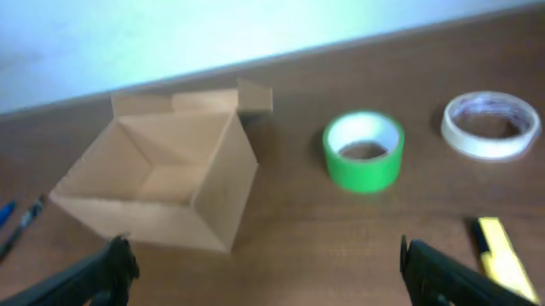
**Question:** How much does the wrist need to advance for the fingertips to be even with the yellow highlighter? Round it. Tell me briefly.
**Answer:** 10 cm forward.

**Question:** Using the camera on the wrist, should the hand be nudged up or down to point right at the yellow highlighter? Tell me briefly.
**Answer:** Down, in the image.

**Question:** Figure out whether the yellow highlighter lies left or right of the hand. Tell me briefly.
**Answer:** Hmm, right.

**Question:** How far forward, along the gripper's axis, is the green tape roll at column 364, row 175 from the tips of the jaws? Round it. Tell me briefly.
**Answer:** 19 cm or so.

**Question:** From the fingertips, how far forward (along the gripper axis) is the white tape roll at column 500, row 104? Round it. Tell me briefly.
**Answer:** The white tape roll at column 500, row 104: 27 cm.

